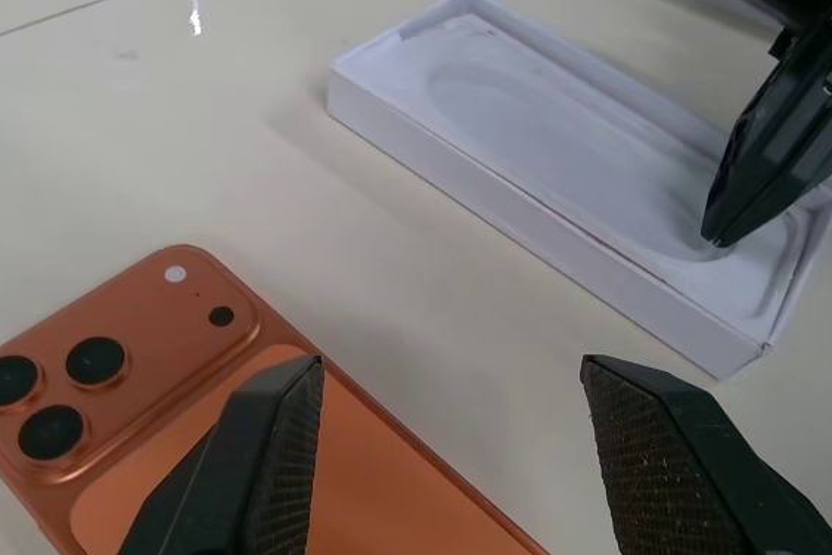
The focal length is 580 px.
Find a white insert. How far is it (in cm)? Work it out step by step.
Pixel: (592, 130)
Edge pixels: (390, 39), (790, 282)
Size in pixels = √((790 − 390)² + (282 − 39)²) = 468 px
Physical size ≈ 17.6 cm
Depth = focal length × physical size ÷ size in pixels = 580 × 17.6 ÷ 468 = 21.8 cm
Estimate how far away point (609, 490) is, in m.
0.092
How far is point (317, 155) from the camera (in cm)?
22.3
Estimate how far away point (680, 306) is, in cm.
18.5
